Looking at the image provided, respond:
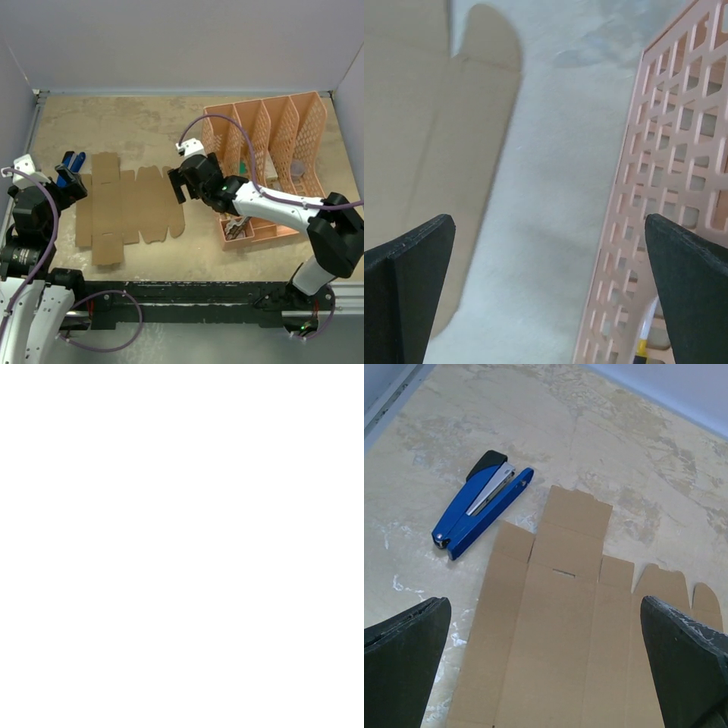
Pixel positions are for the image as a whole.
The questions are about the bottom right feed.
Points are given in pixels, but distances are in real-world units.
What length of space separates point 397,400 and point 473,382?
0.110 meters

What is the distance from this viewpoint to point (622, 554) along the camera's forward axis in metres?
0.439

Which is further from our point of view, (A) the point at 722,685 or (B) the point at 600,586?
(B) the point at 600,586

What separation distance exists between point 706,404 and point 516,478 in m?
0.430

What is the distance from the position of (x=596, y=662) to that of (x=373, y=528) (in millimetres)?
291

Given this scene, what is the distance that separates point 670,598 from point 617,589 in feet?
0.252

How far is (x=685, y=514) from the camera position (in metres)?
0.500

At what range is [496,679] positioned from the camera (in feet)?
1.092

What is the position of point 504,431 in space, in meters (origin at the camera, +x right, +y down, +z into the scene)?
(-0.059, -0.165, 0.471)

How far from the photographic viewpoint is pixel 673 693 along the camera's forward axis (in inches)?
4.10

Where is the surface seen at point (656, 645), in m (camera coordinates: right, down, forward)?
(0.042, 0.037, 0.121)

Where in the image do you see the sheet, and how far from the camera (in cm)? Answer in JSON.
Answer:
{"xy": [568, 614], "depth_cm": 38.5}

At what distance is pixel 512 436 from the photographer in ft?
1.544

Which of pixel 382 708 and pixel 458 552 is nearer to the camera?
pixel 382 708

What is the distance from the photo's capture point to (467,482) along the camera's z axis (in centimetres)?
39.2

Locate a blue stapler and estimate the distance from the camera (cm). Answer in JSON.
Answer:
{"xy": [480, 504], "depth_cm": 39.1}

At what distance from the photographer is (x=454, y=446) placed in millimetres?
438

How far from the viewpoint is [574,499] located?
0.433 metres

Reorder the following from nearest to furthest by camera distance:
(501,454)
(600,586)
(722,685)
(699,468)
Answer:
(722,685)
(600,586)
(501,454)
(699,468)
